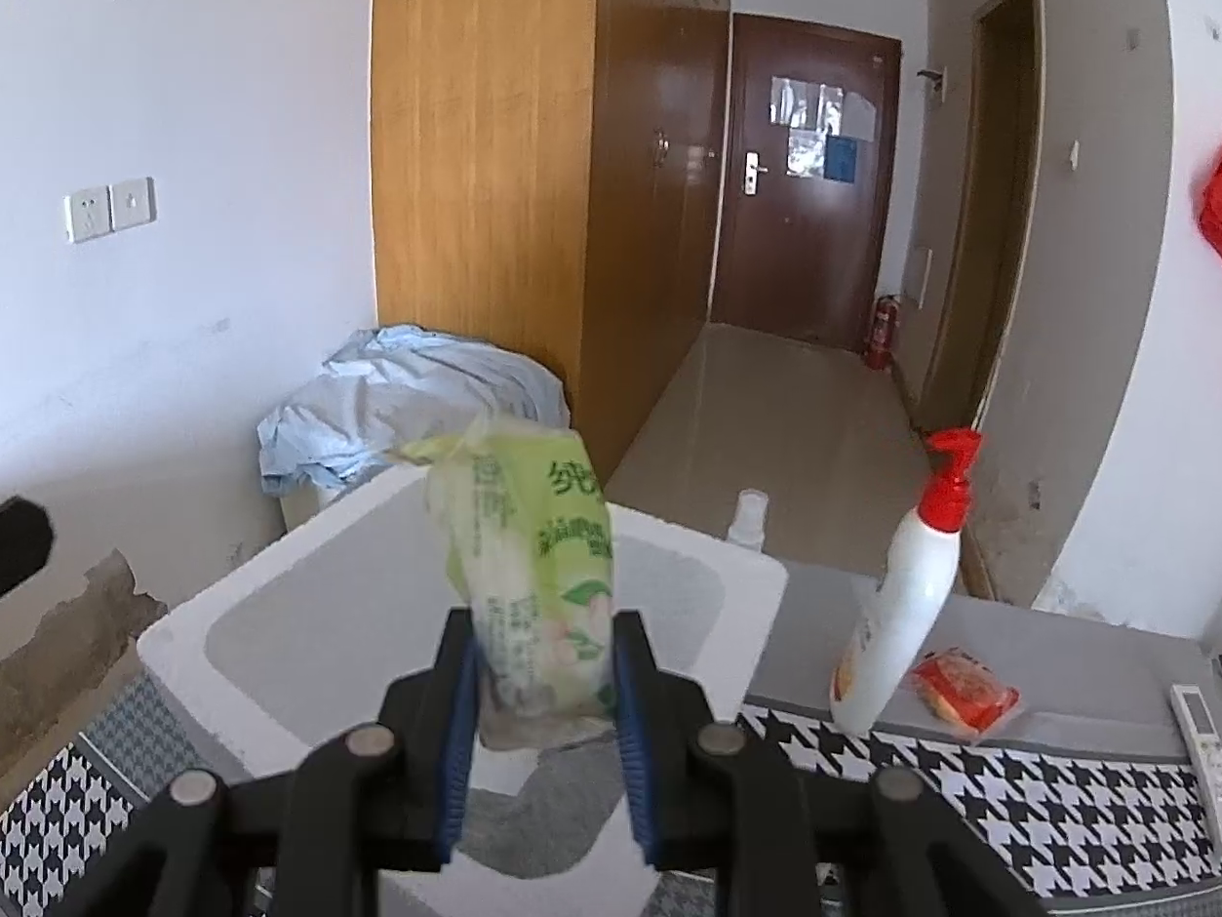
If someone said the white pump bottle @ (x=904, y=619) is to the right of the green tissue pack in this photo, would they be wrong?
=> no
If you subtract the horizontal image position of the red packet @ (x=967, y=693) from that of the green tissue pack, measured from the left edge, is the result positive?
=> no
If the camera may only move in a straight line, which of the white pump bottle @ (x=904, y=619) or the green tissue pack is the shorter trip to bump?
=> the green tissue pack
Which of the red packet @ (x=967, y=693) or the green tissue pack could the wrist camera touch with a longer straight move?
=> the red packet
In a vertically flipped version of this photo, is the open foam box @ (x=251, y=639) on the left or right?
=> left
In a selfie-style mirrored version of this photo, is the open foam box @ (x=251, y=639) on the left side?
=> no
